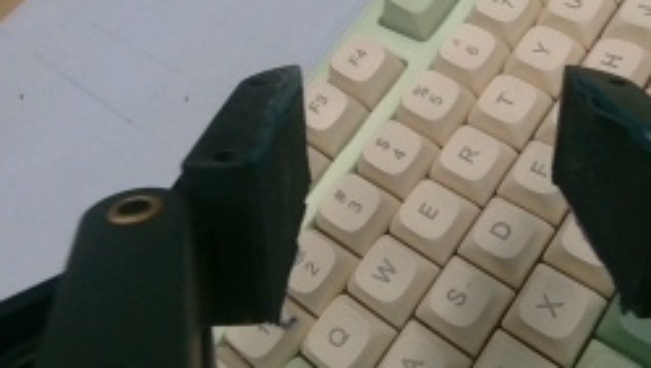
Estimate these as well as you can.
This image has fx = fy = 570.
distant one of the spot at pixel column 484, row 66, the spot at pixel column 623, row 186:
spot at pixel column 484, row 66
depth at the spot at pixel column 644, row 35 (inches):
5.6
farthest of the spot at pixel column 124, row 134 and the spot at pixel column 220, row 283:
spot at pixel column 124, row 134
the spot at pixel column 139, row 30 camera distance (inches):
11.5
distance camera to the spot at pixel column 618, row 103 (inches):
3.3
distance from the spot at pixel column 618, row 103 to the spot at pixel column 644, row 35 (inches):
3.0
